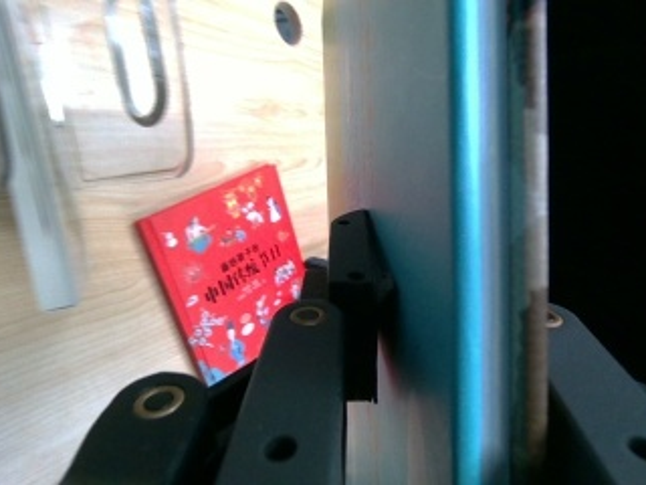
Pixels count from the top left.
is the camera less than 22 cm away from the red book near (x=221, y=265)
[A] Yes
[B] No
B
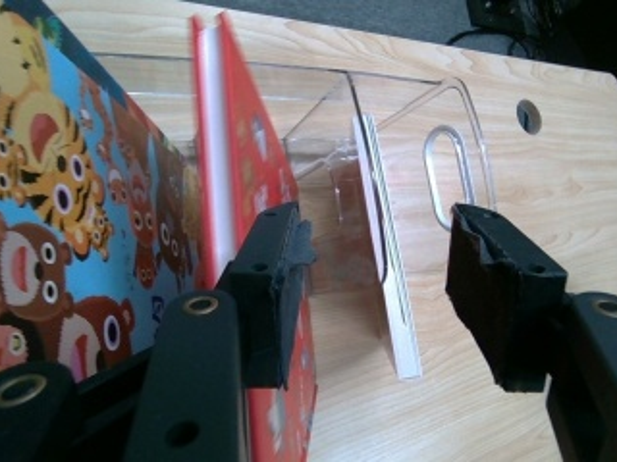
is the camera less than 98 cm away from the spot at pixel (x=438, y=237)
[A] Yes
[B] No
A
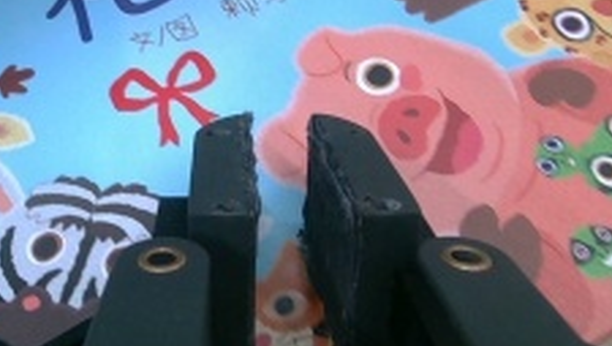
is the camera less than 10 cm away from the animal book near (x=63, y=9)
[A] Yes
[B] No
B
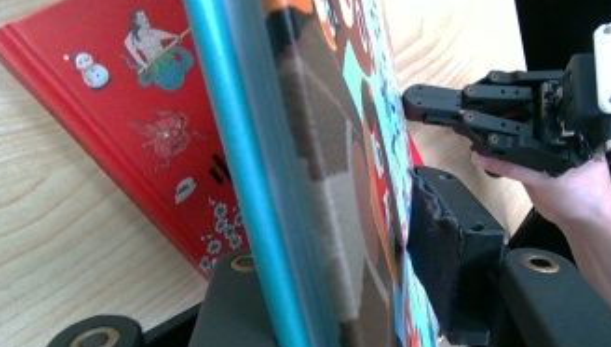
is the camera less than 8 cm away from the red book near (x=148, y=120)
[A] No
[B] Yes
A
